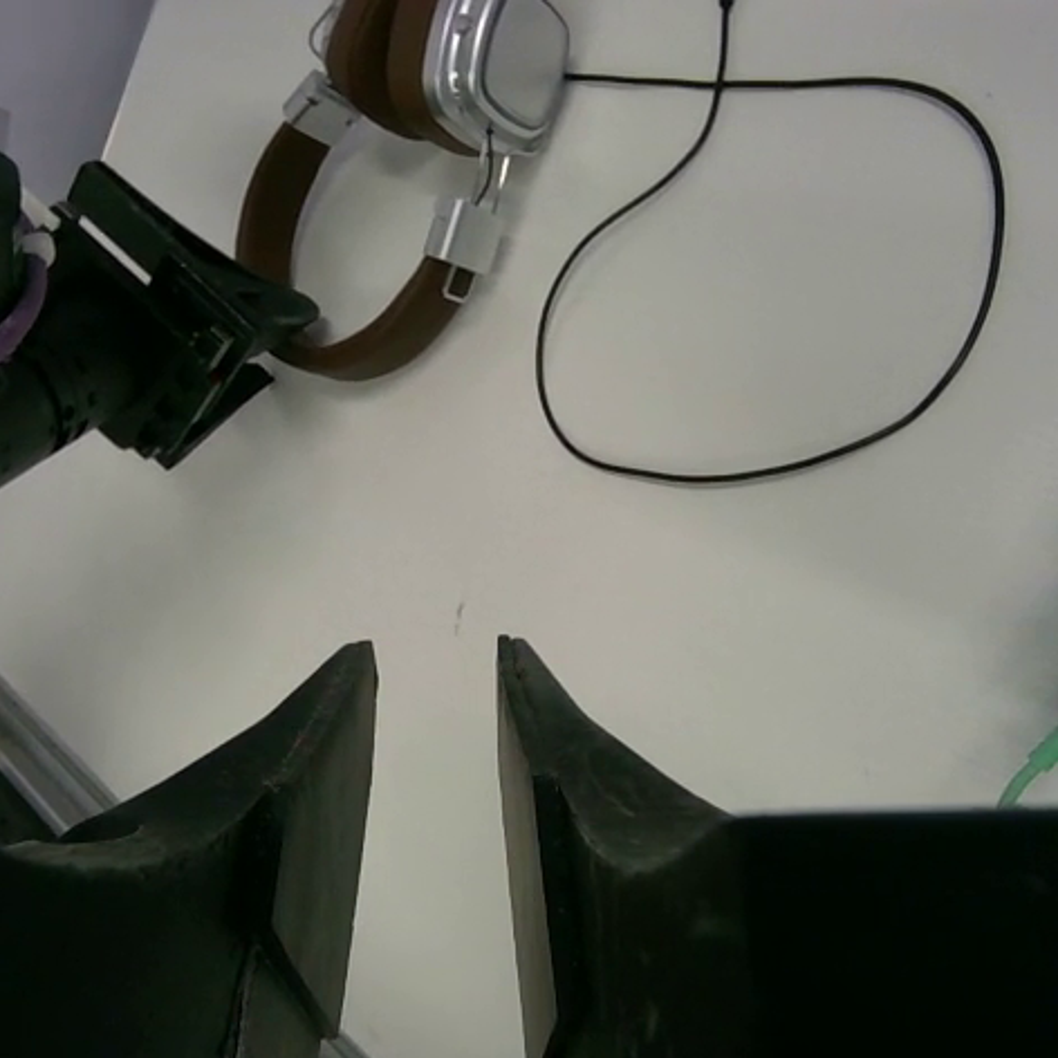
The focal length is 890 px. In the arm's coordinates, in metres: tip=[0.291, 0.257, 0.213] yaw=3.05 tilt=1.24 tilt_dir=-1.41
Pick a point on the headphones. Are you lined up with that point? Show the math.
Headphones: pixel (465, 77)
Going straight down, the gripper lands at: (784, 722)
Offset right in the image: about -0.071 m
Offset up in the image: about 0.244 m
Image right, in the arm's axes = (cos(yaw), sin(yaw)) = (cos(3.05), sin(3.05)) = (-0.996, 0.091)
Image up, in the arm's axes = (-sin(yaw), cos(yaw)) = (-0.091, -0.996)
Move = offset right * image right + offset up * image up = -0.071 * (-0.996, 0.091) + 0.244 * (-0.091, -0.996) = (0.049, -0.249) m
New position = tip + move = (0.291, 0.257) + (0.049, -0.249) = (0.340, 0.008) m
Length of the move = sqrt(0.049^2 + (-0.249)^2) = 0.254 m
Lined up (within 0.02 m)? 0.254 >= 0.02, so no
